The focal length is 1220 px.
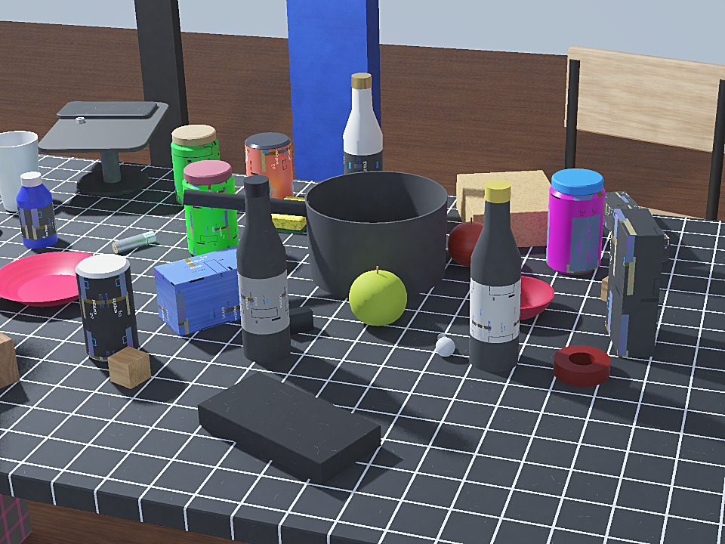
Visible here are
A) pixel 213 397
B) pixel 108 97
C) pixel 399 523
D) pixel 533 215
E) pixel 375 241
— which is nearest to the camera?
pixel 399 523

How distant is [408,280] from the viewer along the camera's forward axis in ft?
5.439

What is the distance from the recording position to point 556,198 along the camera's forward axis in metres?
1.681

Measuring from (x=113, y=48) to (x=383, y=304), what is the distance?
5.274m

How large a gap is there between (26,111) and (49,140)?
12.201 ft

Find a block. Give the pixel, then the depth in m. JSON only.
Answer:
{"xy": [129, 367], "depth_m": 1.448}

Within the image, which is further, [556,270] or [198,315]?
[556,270]

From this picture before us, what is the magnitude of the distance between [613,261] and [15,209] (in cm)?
100.1

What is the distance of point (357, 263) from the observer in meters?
1.640

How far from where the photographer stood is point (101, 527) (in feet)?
8.843

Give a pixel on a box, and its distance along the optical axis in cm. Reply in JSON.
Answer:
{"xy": [290, 427], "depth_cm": 132.4}

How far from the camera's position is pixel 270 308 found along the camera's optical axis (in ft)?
4.860

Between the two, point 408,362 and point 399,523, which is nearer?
point 399,523

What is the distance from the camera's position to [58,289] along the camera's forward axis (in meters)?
1.707

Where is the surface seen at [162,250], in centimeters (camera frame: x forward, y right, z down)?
(183.3, -30.0, -3.2)

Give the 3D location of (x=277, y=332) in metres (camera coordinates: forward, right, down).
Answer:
(1.499, -0.104, 0.075)

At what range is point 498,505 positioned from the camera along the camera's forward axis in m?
1.233

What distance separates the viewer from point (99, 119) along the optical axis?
2.070m

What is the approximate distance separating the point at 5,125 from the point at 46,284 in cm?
383.2
